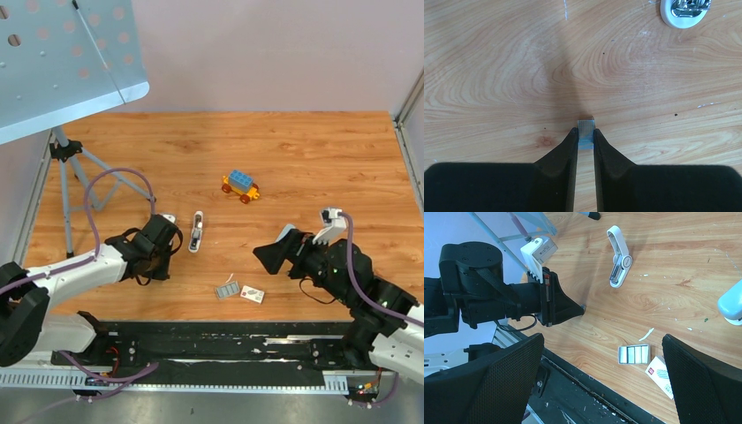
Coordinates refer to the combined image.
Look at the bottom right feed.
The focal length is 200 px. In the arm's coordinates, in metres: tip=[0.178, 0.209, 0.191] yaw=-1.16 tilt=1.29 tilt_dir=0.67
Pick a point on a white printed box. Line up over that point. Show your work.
White printed box: at (662, 376)
Going straight down, the gripper lands at: (692, 357)
Error right in the picture ≈ -0.039 m
Error up in the picture ≈ -0.024 m
Picture right, in the arm's axes = (cos(yaw), sin(yaw)) = (cos(-1.16), sin(-1.16)) = (0.399, -0.917)
Picture up, in the arm's axes = (-sin(yaw), cos(yaw)) = (0.917, 0.399)
Move = error right * picture right + error up * picture up = -0.039 * (0.399, -0.917) + (-0.024) * (0.917, 0.399) = (-0.038, 0.026) m
Target = tip + move = (0.178, 0.209) + (-0.038, 0.026) = (0.140, 0.235) m
Distance to move = sqrt((-0.038)^2 + 0.026^2) = 0.046 m
Lined up already (within 0.02 m)? 0.046 >= 0.02, so no
